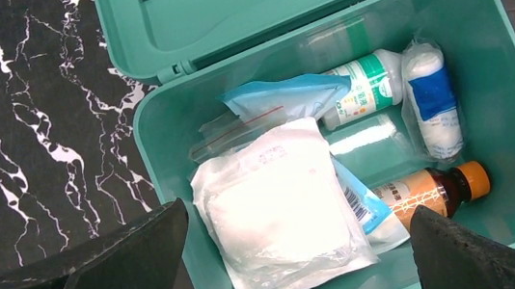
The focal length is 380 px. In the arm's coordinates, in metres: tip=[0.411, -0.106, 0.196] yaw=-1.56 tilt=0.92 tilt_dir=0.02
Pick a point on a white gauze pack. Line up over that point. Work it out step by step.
White gauze pack: pixel (279, 217)
Where the gripper would land: (299, 200)
Gap right in the image ~ -0.012 m
Gap up in the image ~ -0.010 m
Image right, in the arm's axes = (cos(yaw), sin(yaw)) = (cos(-1.56), sin(-1.56)) = (0.011, -1.000)
Image up, in the arm's axes = (-sin(yaw), cos(yaw)) = (1.000, 0.011)
Move = gap right * image right + gap up * image up = -0.012 * (0.011, -1.000) + (-0.010) * (1.000, 0.011) = (-0.010, 0.012) m
Goal = tip + move = (0.411, -0.106) + (-0.010, 0.012) = (0.401, -0.094) m
Distance to move = sqrt((-0.010)**2 + 0.012**2) = 0.016 m
Lined up to begin with (within 0.02 m)? 0.016 < 0.02, so yes
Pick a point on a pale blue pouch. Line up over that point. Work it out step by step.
Pale blue pouch: pixel (288, 98)
Where the gripper would land: (299, 200)
Gap right in the image ~ -0.007 m
Gap up in the image ~ 0.064 m
Image right, in the arm's axes = (cos(yaw), sin(yaw)) = (cos(-1.56), sin(-1.56)) = (0.011, -1.000)
Image up, in the arm's axes = (-sin(yaw), cos(yaw)) = (1.000, 0.011)
Move = gap right * image right + gap up * image up = -0.007 * (0.011, -1.000) + 0.064 * (1.000, 0.011) = (0.064, 0.008) m
Goal = tip + move = (0.411, -0.106) + (0.064, 0.008) = (0.475, -0.098) m
Distance to move = sqrt(0.064**2 + 0.008**2) = 0.064 m
Lined up to begin with (within 0.02 m)? 0.064 >= 0.02, so no
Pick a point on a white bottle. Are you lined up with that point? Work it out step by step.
White bottle: pixel (366, 88)
Where the gripper would land: (299, 200)
Gap right in the image ~ 0.050 m
Gap up in the image ~ 0.082 m
Image right, in the arm's axes = (cos(yaw), sin(yaw)) = (cos(-1.56), sin(-1.56)) = (0.011, -1.000)
Image up, in the arm's axes = (-sin(yaw), cos(yaw)) = (1.000, 0.011)
Move = gap right * image right + gap up * image up = 0.050 * (0.011, -1.000) + 0.082 * (1.000, 0.011) = (0.083, -0.049) m
Goal = tip + move = (0.411, -0.106) + (0.083, -0.049) = (0.494, -0.155) m
Distance to move = sqrt(0.083**2 + (-0.049)**2) = 0.096 m
Lined up (within 0.02 m)? 0.096 >= 0.02, so no
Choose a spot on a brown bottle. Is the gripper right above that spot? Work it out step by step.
Brown bottle: pixel (433, 194)
Where the gripper would land: (299, 200)
Gap right in the image ~ 0.099 m
Gap up in the image ~ 0.003 m
Image right, in the arm's axes = (cos(yaw), sin(yaw)) = (cos(-1.56), sin(-1.56)) = (0.011, -1.000)
Image up, in the arm's axes = (-sin(yaw), cos(yaw)) = (1.000, 0.011)
Move = gap right * image right + gap up * image up = 0.099 * (0.011, -1.000) + 0.003 * (1.000, 0.011) = (0.004, -0.099) m
Goal = tip + move = (0.411, -0.106) + (0.004, -0.099) = (0.415, -0.205) m
Distance to move = sqrt(0.004**2 + (-0.099)**2) = 0.099 m
Lined up (within 0.02 m)? 0.099 >= 0.02, so no
